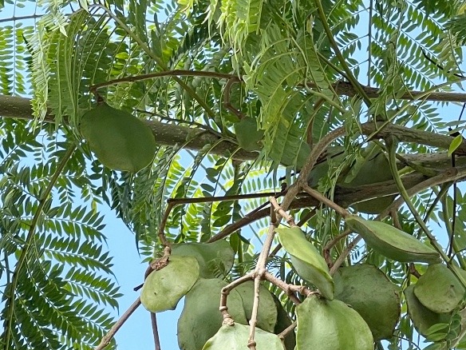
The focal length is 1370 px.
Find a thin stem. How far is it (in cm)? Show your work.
Position in the image: (164, 74)
Opposite edges: (91, 85), (234, 76)
Size in pixels = √((234 - 91)² + (85 - 76)²) = 143 px
Physical size ≈ 10.4 cm
Distance from the camera = focal length × physical size / size in pixels = 1370 × 10.4 / 143 = 99.6 cm
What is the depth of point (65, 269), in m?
1.266
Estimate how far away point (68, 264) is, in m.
1.261
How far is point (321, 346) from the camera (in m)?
0.750
